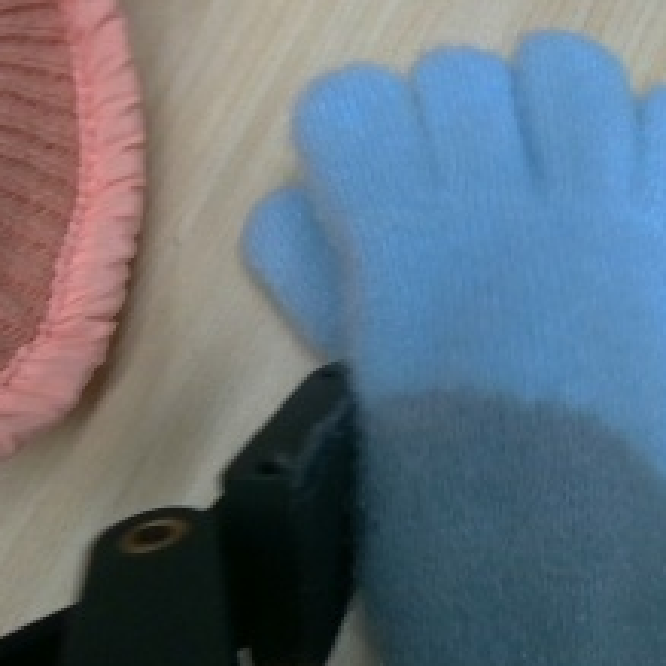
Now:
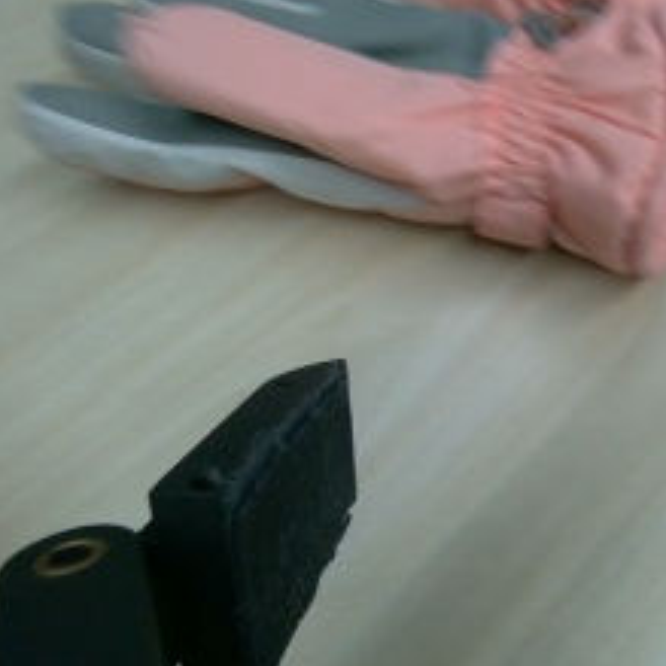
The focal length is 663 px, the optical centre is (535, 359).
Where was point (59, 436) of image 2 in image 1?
out of view
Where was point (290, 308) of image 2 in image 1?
out of view
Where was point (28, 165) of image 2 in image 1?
out of view
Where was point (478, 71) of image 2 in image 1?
out of view
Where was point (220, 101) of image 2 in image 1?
out of view
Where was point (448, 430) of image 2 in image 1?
out of view
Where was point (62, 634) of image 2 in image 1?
on the gripper
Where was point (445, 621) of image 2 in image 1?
out of view
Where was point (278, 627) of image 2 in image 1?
on the gripper
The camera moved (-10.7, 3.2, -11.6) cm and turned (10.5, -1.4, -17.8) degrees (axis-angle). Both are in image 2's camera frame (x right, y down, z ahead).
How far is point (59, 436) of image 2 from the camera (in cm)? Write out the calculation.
Same point in image 1: out of view, so can't triangulate
Depth by eye ~ 18.6 cm
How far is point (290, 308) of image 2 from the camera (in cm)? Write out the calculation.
Same point in image 1: out of view, so can't triangulate
Depth by eye ~ 21.0 cm
